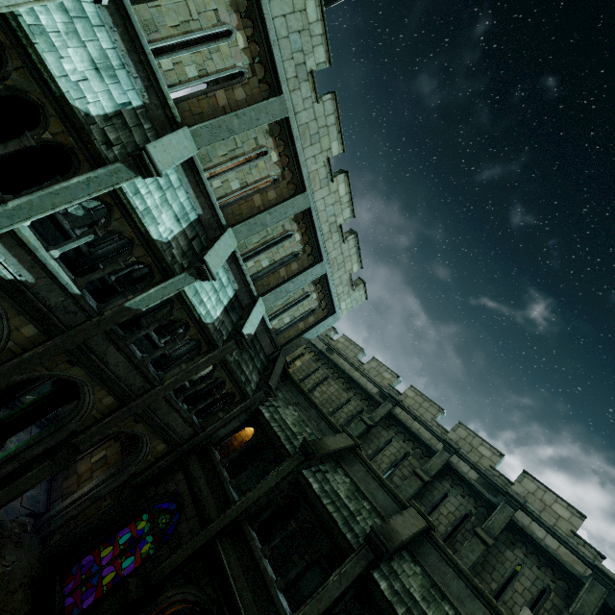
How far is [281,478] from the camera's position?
10.7m

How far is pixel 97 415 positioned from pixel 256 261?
24.6 feet

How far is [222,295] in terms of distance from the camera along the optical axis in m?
11.3

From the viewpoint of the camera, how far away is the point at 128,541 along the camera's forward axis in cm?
1467

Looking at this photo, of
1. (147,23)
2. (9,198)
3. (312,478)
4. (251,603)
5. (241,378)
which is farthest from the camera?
(241,378)

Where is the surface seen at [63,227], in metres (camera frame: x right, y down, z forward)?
(-9.37, -3.09, 11.83)

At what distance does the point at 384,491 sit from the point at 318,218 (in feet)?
35.4

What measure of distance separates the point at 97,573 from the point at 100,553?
3.94m

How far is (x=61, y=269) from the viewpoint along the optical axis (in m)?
7.80

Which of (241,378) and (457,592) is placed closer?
(457,592)

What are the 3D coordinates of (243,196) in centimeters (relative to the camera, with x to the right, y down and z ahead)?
(-227, -395, 1095)

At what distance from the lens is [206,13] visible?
27.2 ft

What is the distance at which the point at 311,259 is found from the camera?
45.5ft

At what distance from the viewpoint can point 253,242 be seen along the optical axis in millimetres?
11891

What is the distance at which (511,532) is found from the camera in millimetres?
11789

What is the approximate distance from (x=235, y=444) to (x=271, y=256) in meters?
11.0

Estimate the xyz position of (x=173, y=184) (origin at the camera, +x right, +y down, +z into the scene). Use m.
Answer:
(-3.99, -3.68, 9.16)

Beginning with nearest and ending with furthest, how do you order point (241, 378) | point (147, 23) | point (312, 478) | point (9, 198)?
point (9, 198) < point (147, 23) < point (312, 478) < point (241, 378)

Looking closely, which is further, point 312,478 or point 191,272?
point 312,478

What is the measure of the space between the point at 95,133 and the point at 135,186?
4.40ft

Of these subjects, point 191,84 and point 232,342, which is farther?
point 232,342

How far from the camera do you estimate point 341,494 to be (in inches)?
420

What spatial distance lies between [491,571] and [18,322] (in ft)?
55.9
